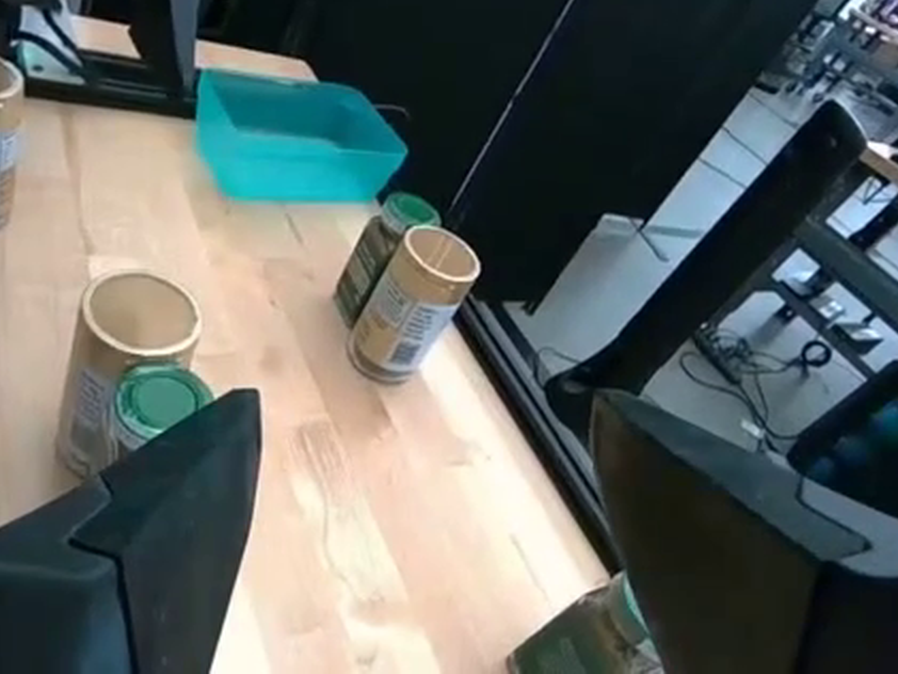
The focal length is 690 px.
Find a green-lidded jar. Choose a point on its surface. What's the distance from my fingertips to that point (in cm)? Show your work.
Where the fingertips would meet: pixel (425, 411), depth ≈ 10.9 cm
Green-lidded jar: pixel (408, 212), depth ≈ 51.5 cm
Forward = object depth - fingertip depth = 51.5 - 10.9 = 40.6 cm
Right of the fingertips ≈ 2.7 cm
Down from the fingertips ≈ -7.9 cm
Total distance = √(forward² + right² + down²) = √(40.6² + 2.7² + (-7.9)²) = 41.4 cm
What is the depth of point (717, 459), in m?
0.079
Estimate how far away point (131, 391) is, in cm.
30.6
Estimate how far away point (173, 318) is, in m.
0.344
